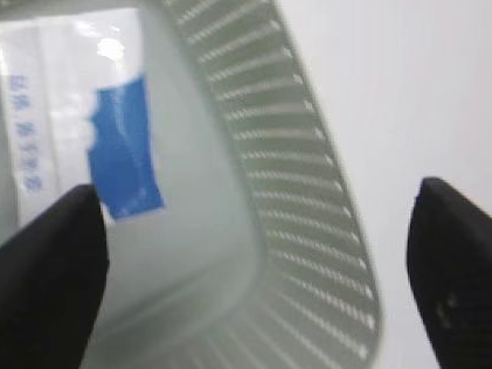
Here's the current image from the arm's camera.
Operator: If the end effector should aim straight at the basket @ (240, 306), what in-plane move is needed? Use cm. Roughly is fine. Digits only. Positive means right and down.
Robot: -1, +13
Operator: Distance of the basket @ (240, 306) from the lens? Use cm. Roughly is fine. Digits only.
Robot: 28
